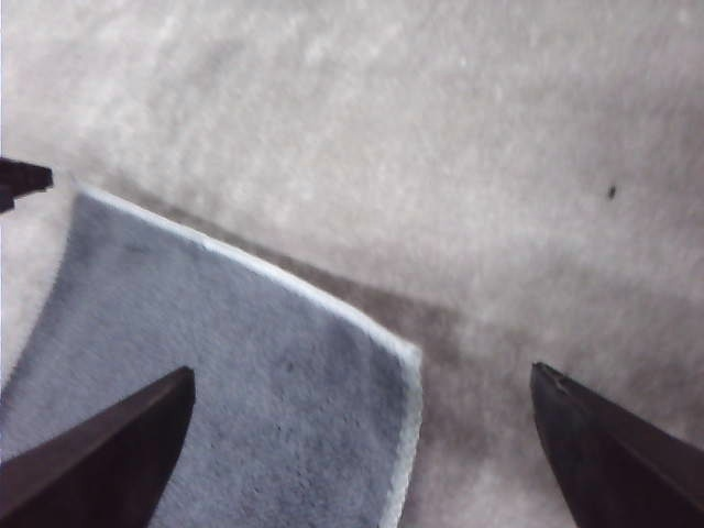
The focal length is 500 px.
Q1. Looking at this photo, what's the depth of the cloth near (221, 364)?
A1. approximately 204 mm

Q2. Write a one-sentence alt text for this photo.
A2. A grey cloth with a pale edge lies on a lighter, mottled surface between two dark gripper fingers.

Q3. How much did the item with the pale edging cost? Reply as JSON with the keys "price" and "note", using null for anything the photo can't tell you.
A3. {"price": null, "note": "The photo can't show what it cost."}

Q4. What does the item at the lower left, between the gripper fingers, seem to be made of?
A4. Soft fabric

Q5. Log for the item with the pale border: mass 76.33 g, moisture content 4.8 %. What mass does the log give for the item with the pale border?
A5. The log gives its mass as 76.33 g.

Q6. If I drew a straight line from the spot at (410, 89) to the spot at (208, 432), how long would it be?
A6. approximately 160 mm

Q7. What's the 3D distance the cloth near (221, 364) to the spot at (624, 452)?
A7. approximately 158 mm

